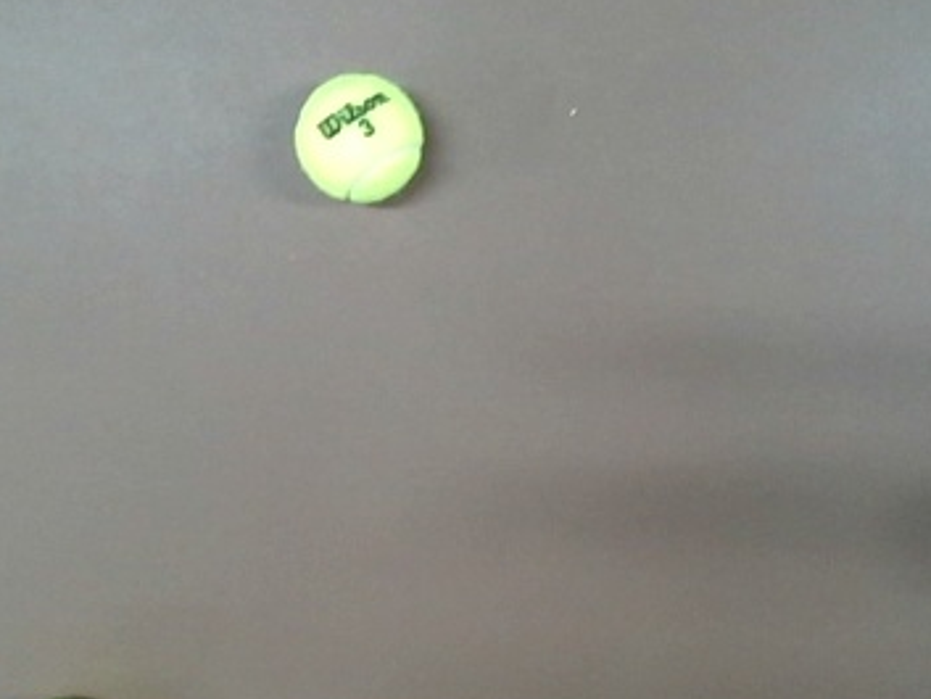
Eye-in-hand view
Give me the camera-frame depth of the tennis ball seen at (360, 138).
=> 53.2 cm
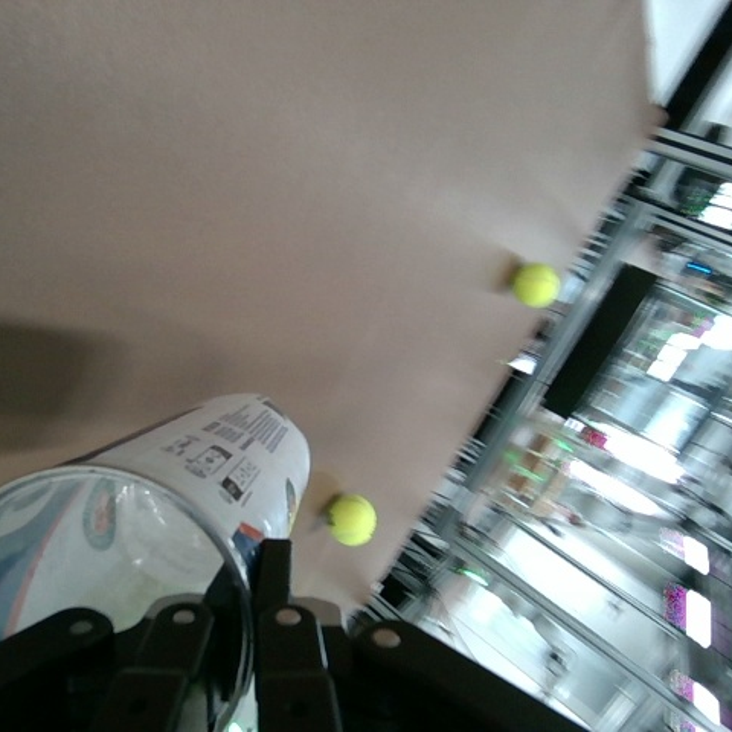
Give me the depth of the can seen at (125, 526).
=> 20.6 cm
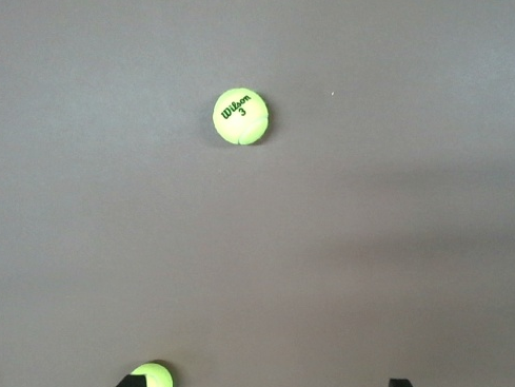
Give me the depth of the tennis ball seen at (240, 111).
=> 48.7 cm
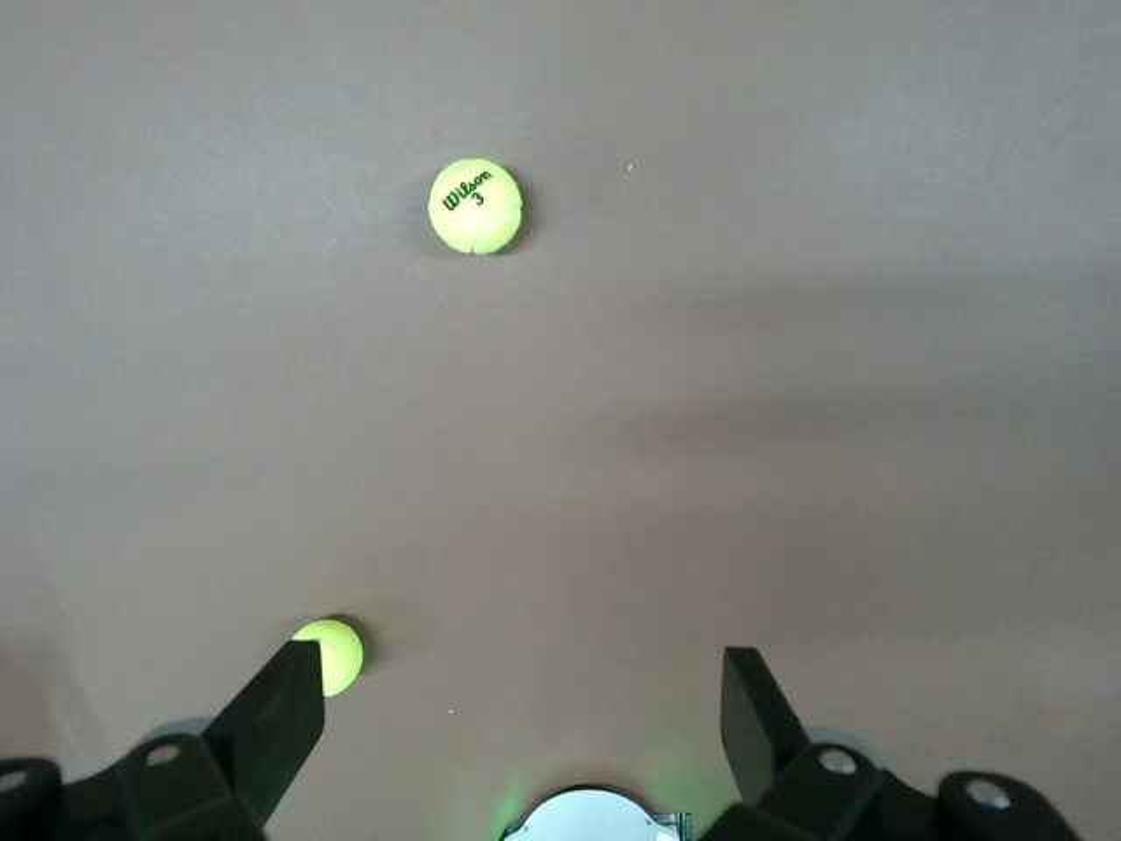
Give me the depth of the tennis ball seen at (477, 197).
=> 48.0 cm
